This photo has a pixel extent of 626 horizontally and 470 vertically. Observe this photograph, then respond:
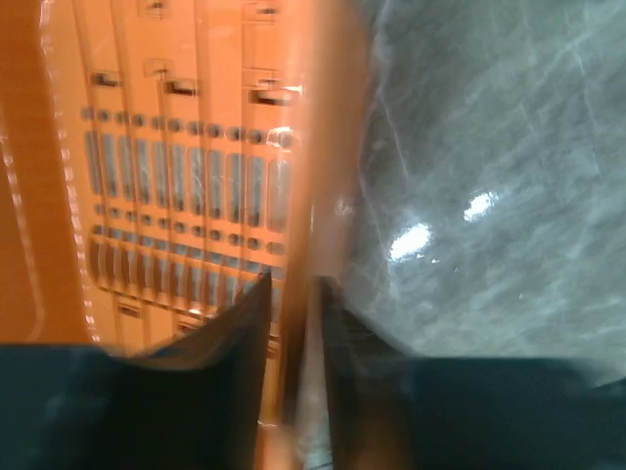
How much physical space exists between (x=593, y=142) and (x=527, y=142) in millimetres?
33

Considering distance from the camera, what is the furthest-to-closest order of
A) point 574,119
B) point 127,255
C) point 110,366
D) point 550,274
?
1. point 127,255
2. point 550,274
3. point 574,119
4. point 110,366

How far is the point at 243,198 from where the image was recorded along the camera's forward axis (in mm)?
249

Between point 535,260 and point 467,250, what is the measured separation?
41mm

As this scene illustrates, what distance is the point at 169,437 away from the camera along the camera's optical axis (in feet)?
0.202

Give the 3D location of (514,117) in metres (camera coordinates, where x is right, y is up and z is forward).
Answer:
(0.117, 0.069, 0.218)

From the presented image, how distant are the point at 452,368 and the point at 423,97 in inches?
8.87

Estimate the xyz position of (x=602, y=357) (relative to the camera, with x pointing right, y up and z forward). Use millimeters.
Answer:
(190, -79, 248)

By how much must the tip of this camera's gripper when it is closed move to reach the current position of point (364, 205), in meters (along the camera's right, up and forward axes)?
(0.042, 0.040, 0.115)

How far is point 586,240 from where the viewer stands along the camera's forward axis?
0.228 meters

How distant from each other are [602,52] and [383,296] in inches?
7.50

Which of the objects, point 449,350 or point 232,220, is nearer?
point 232,220

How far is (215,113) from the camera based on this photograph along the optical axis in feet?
0.771

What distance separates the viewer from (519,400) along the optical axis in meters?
0.031

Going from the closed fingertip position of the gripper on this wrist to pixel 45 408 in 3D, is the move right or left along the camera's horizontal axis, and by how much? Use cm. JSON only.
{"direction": "left", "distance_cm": 2.0}

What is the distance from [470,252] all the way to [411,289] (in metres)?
0.049

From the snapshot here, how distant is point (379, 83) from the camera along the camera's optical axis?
0.235m

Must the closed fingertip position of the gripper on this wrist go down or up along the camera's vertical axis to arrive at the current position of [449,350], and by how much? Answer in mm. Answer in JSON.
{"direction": "down", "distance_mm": 65}

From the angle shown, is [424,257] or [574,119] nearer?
[574,119]

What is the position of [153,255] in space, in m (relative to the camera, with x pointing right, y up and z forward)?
(-0.111, -0.012, 0.267)

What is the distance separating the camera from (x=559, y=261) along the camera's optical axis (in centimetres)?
23.6

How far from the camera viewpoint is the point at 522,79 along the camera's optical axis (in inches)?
8.29

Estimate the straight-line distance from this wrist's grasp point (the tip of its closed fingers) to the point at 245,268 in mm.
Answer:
118

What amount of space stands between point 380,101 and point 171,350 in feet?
0.679

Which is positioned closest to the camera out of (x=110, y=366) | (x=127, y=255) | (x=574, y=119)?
(x=110, y=366)

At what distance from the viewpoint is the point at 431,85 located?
0.226m
